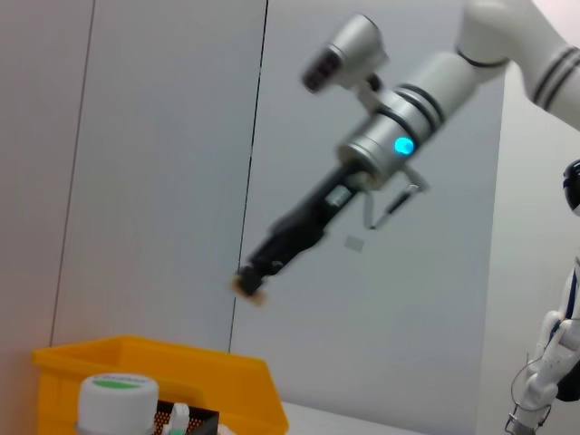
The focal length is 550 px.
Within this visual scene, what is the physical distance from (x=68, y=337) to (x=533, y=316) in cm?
215.0

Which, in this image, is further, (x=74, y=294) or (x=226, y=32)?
(x=226, y=32)

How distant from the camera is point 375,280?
34.33 inches

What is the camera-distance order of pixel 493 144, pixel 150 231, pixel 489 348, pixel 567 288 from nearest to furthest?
pixel 150 231 < pixel 493 144 < pixel 567 288 < pixel 489 348

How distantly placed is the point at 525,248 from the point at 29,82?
2.23m

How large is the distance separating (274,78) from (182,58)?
233 mm

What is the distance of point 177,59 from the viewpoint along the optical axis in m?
0.75

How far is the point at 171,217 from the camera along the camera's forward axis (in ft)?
2.48

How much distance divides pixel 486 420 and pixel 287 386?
1.75m

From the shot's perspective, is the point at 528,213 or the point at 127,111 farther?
the point at 528,213

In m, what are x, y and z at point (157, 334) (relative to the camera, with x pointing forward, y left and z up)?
(0.744, 0.170, -0.154)

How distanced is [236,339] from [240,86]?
0.42 m

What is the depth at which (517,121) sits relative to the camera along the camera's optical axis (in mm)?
2400

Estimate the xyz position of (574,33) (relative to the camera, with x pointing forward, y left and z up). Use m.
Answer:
(2.347, -1.223, 0.787)

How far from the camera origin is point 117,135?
643 mm

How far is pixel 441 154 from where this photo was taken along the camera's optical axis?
2.817ft

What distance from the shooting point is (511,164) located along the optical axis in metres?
2.39

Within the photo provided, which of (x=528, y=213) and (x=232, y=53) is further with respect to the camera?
(x=528, y=213)

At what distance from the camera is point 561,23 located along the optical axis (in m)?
2.36

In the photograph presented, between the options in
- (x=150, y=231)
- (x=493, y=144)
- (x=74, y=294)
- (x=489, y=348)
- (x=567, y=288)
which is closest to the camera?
(x=74, y=294)

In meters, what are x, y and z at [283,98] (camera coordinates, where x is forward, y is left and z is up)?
(0.945, 0.001, 0.209)

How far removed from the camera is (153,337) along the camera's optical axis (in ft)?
2.41

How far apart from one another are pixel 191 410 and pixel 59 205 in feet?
0.85
